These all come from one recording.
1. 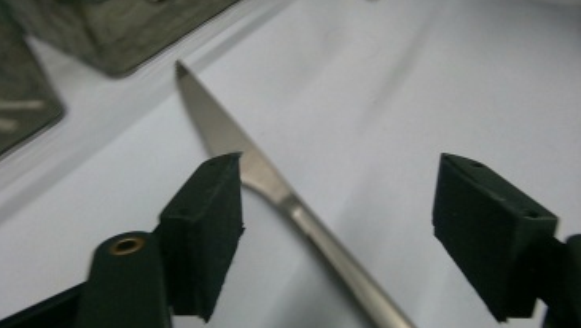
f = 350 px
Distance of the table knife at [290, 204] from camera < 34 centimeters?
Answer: Yes
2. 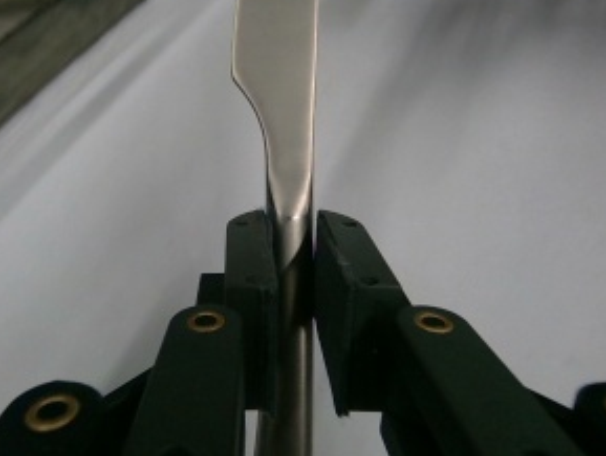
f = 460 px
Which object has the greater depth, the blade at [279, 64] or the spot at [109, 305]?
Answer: spot at [109, 305]
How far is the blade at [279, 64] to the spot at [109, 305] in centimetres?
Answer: 9.6
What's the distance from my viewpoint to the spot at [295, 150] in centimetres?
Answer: 10.3
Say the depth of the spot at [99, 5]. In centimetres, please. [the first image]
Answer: 17.5
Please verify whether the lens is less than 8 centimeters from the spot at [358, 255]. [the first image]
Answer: No
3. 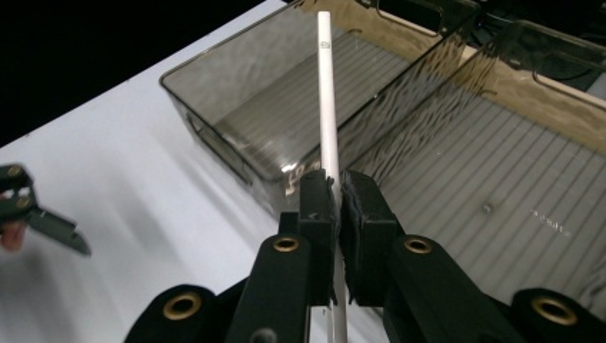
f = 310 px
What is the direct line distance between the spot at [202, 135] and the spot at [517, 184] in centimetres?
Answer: 27.4
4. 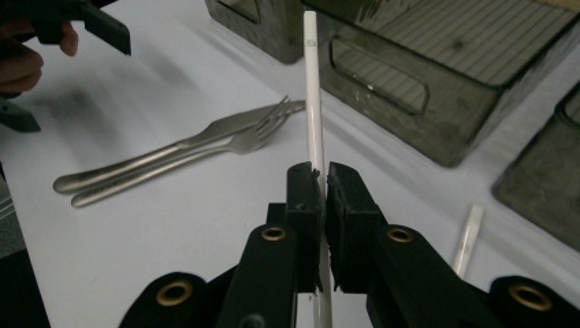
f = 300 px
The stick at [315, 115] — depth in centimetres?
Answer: 10.6
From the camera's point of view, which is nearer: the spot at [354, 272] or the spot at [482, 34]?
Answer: spot at [354, 272]
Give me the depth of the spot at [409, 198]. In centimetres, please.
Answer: 20.3
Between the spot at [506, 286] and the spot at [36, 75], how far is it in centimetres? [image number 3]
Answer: 57.9
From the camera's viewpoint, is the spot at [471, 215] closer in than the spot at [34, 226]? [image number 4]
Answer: Yes
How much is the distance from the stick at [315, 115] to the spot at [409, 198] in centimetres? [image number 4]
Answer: 12.8
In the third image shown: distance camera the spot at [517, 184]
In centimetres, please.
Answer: 26.0
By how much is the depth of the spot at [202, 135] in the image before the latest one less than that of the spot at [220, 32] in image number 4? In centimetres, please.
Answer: 7.1
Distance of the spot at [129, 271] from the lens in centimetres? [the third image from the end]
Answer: 15.3
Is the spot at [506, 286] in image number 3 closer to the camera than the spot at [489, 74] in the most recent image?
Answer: Yes
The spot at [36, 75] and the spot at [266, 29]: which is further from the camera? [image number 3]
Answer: spot at [36, 75]
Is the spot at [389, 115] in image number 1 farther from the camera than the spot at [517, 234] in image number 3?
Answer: No
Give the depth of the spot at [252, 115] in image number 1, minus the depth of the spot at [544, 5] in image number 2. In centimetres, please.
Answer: -8.6
